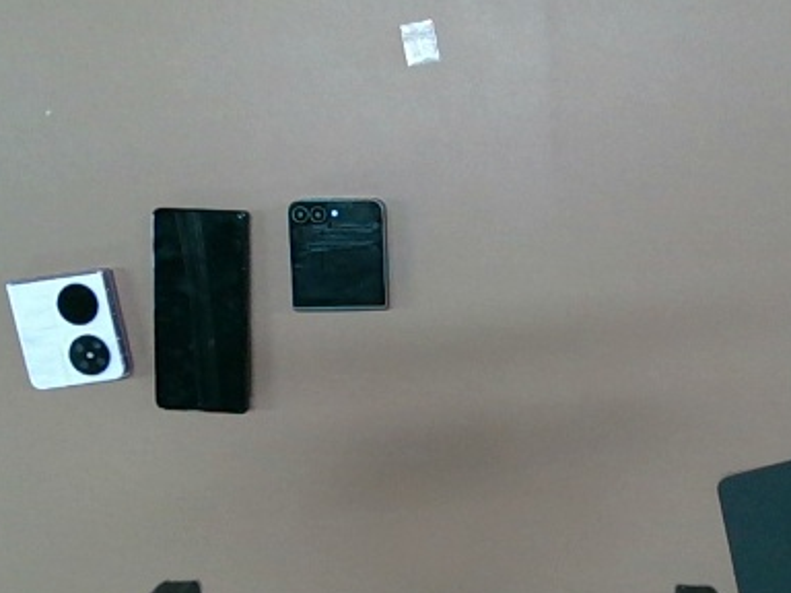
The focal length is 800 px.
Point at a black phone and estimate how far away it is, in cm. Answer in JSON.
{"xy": [202, 246], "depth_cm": 59.7}
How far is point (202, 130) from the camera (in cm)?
59.4
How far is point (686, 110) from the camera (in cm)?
59.2
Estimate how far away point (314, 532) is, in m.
0.649
